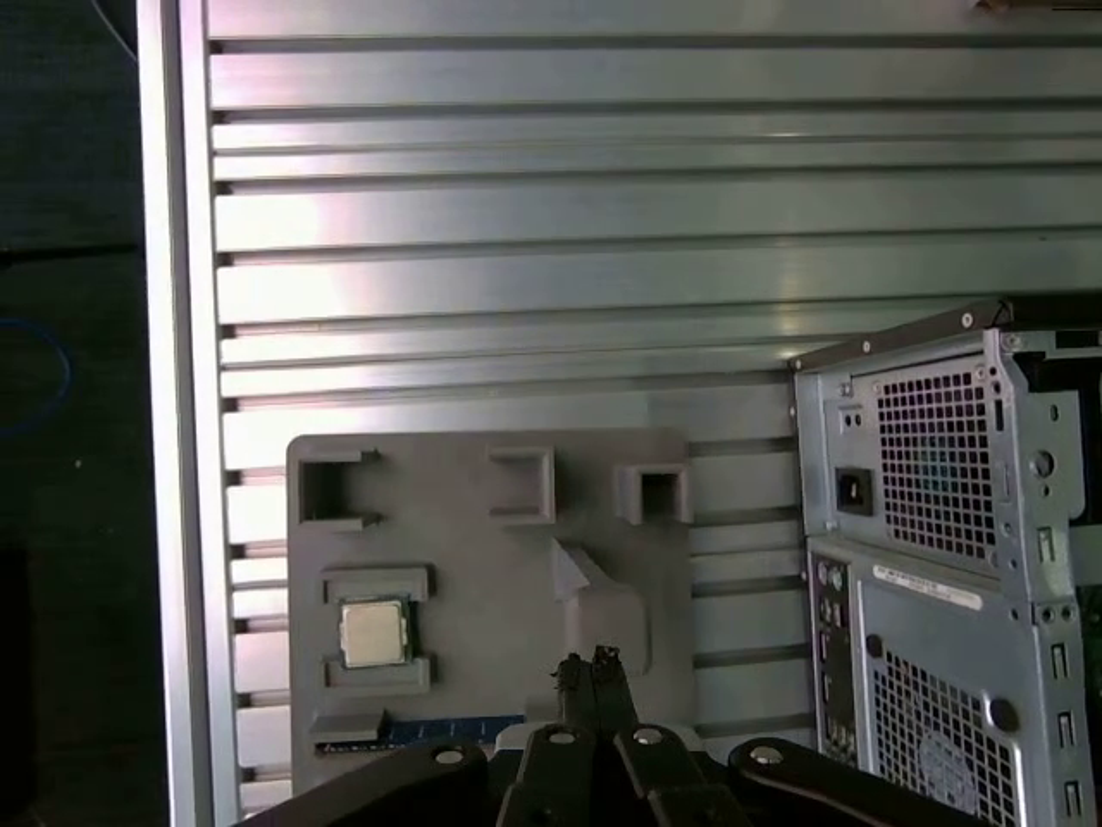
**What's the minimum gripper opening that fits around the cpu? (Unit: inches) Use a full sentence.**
For the cpu, the width is 1.3 inches.

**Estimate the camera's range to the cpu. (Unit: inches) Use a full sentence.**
The distance between the lens and the cpu is 13.8 inches.

